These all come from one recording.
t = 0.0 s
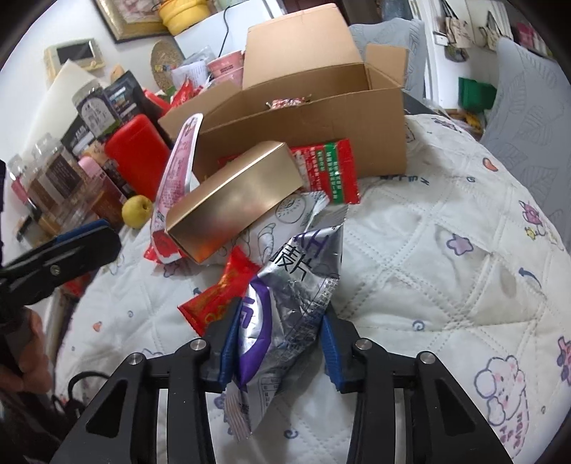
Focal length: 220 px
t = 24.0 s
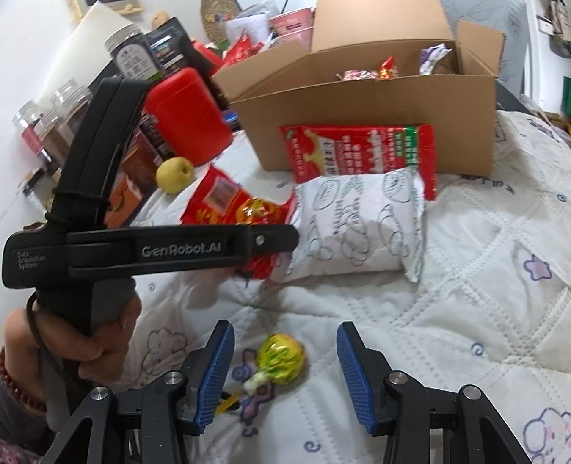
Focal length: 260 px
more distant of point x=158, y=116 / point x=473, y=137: point x=158, y=116
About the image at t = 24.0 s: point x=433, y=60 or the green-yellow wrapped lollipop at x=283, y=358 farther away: point x=433, y=60
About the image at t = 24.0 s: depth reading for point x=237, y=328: 16.5 cm
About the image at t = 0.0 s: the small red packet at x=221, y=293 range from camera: 13.1 cm
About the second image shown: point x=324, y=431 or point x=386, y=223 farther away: point x=386, y=223
